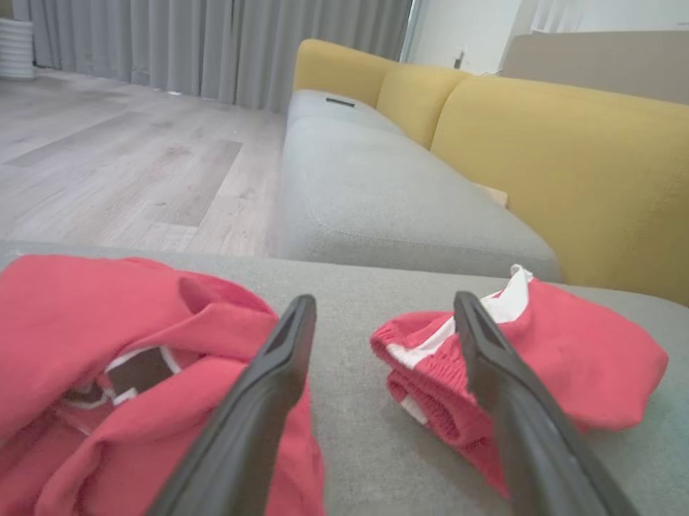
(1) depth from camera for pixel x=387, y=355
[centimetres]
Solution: About 20 cm.
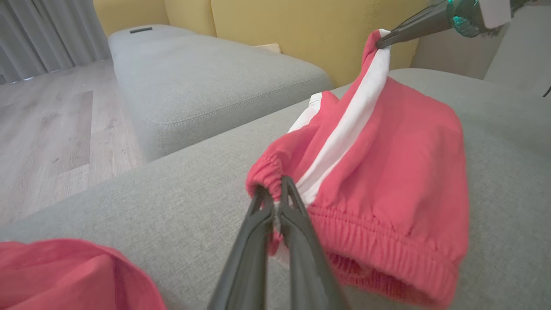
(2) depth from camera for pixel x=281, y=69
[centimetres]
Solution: About 60 cm.
